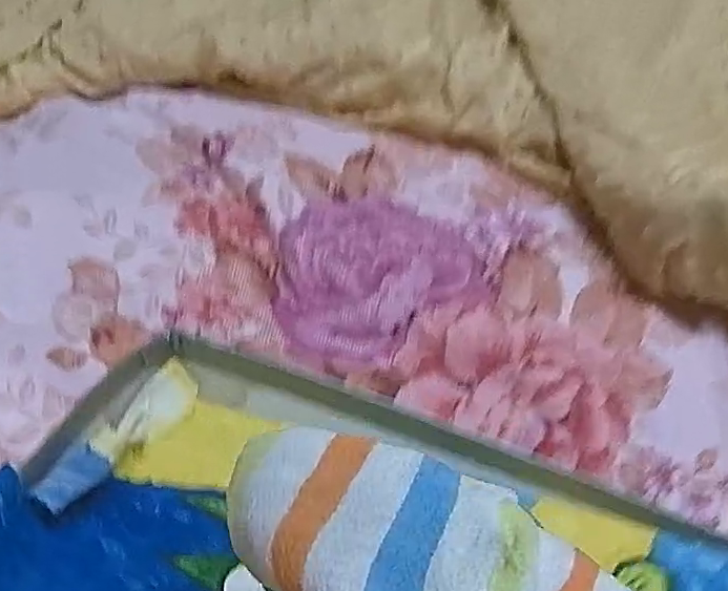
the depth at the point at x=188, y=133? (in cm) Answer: 49.2cm
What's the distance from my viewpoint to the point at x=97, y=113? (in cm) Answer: 49.7cm
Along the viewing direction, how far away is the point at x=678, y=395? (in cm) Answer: 46.7cm
